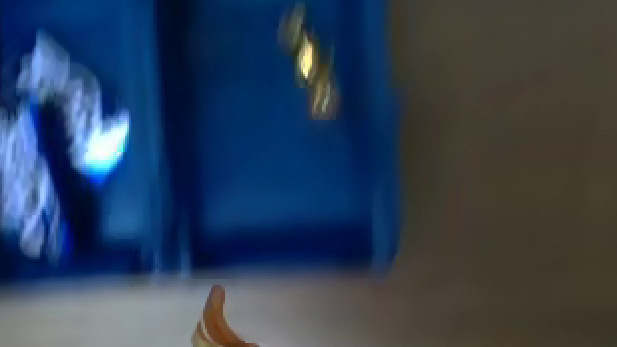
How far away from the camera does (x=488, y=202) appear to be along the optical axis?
0.345m

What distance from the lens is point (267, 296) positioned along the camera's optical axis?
13.22 inches

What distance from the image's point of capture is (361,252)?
12.38 inches

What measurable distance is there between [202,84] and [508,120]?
6.28 inches

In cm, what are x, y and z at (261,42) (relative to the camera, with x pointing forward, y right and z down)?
(34.4, -2.5, -6.8)

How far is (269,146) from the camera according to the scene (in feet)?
1.117

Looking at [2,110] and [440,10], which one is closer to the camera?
[2,110]

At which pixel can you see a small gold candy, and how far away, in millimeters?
(303,58), 344 millimeters

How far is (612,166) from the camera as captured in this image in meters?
0.349

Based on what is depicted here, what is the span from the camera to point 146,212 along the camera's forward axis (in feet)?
0.873

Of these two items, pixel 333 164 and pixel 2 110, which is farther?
pixel 333 164

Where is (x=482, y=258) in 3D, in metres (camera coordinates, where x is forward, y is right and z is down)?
(0.342, 0.088, 0.043)

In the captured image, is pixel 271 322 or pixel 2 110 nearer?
pixel 2 110

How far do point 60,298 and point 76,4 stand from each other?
0.510 ft

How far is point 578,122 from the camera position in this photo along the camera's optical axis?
350mm

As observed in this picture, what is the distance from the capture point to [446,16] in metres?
0.352

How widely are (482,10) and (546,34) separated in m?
0.035

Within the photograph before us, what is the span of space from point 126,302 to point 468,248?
7.06 inches
